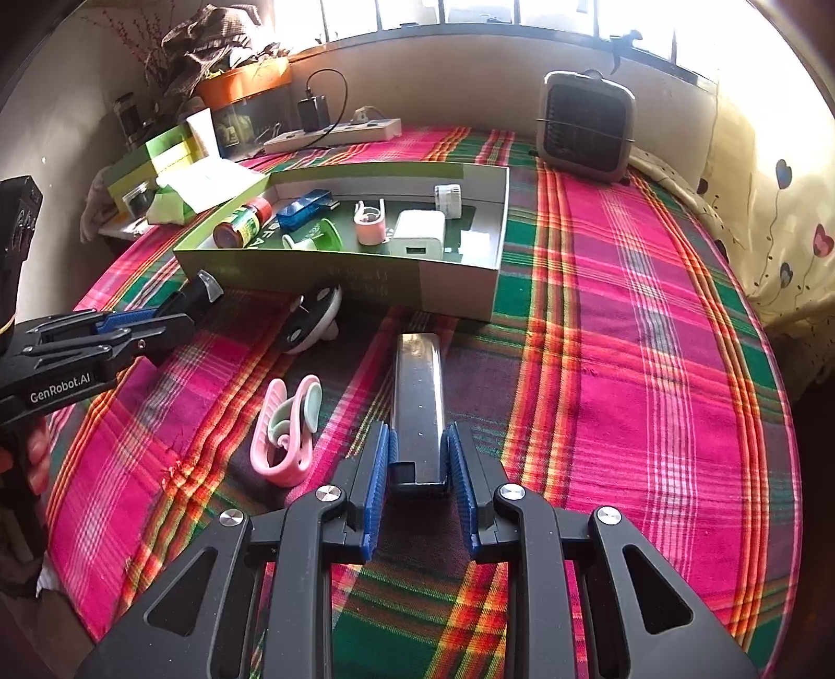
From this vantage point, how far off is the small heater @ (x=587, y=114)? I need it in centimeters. 25.0 centimeters
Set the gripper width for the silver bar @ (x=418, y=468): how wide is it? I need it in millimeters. 20 millimeters
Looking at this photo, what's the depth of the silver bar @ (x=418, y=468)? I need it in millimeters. 110 millimeters
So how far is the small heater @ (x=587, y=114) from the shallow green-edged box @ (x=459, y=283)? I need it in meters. 0.308 meters
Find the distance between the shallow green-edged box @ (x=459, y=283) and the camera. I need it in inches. 6.0 inches
